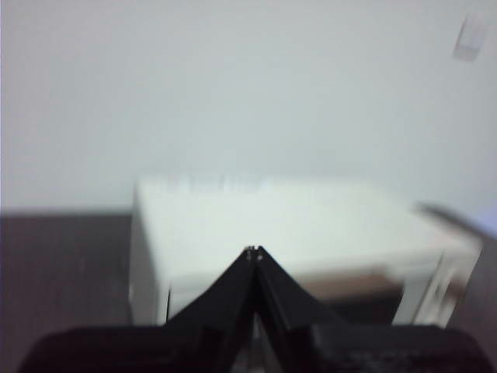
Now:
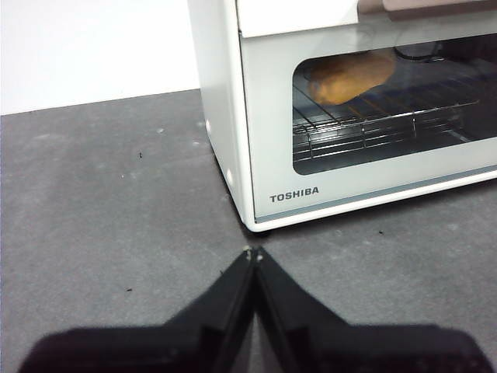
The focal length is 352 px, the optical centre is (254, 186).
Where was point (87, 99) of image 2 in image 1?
[11, 212]
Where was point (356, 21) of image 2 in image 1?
hidden
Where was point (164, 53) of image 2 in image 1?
[101, 182]
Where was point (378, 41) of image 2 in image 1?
hidden
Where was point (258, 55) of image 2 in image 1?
hidden
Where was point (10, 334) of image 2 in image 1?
out of view
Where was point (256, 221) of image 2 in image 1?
out of view
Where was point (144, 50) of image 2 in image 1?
[82, 178]
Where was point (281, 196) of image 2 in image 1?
out of view
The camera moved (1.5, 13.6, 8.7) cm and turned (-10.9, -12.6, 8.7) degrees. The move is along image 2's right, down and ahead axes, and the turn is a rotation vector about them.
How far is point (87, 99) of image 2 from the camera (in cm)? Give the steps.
In image 1: (11, 212)
Lens distortion: small
Corrected for the turn = (11, 212) rotated by (10.9, 12.6, -8.7) degrees = (113, 173)
Shift in y = 173 − 99 = 74 px
Pixels from centre = 173 − 186 = -13 px
Depth = (focal length × move down − pixels from centre × move ahead) / shift = (352 × 13.6 − (-13) × 8.7) / 74 = (4787.2 − (-113.1)) / 74 = 4900.3 / 74 = 66.2 cm
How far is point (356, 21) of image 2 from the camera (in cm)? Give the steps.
In image 1: hidden, so can't triangulate
Estimated depth ≈ 21.6 cm
